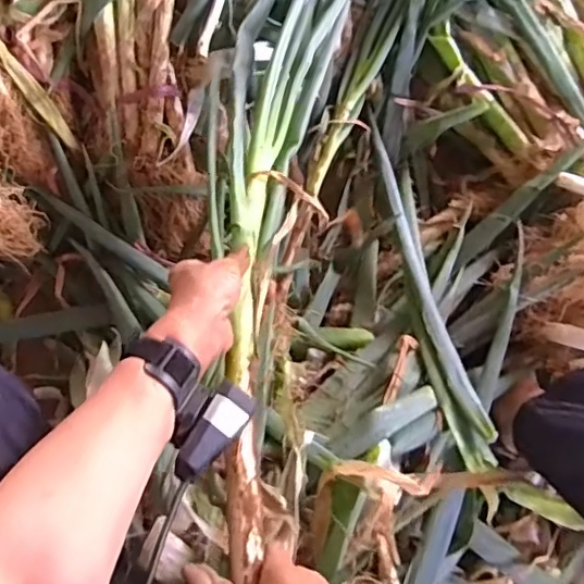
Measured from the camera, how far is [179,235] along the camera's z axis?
78.0 centimetres

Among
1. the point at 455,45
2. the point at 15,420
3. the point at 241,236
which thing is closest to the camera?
the point at 15,420

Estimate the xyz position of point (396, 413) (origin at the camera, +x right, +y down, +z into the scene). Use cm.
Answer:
(9.8, 11.7, 64.5)

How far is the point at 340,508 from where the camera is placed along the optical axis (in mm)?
594

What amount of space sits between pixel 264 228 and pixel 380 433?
9.10 inches

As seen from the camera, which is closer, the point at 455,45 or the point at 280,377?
the point at 280,377

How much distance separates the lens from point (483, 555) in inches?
28.71

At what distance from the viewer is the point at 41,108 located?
28.79 inches

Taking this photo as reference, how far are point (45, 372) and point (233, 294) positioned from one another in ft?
1.419

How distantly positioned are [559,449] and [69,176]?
0.622 meters

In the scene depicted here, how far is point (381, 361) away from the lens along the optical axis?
717mm

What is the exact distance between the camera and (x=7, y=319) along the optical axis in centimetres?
77.2

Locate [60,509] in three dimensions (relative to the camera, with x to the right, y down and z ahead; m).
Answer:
(-0.121, 0.110, 0.313)

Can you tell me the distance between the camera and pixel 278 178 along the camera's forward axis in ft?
2.098

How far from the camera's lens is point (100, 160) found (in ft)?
2.541

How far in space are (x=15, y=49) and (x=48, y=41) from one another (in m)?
0.048

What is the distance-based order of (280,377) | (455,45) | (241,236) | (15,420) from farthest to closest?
(455,45)
(280,377)
(241,236)
(15,420)

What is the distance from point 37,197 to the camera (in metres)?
0.771

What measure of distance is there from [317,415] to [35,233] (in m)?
0.428

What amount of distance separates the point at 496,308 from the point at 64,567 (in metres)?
0.575

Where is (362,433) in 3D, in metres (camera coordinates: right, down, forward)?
(0.063, 0.135, 0.632)
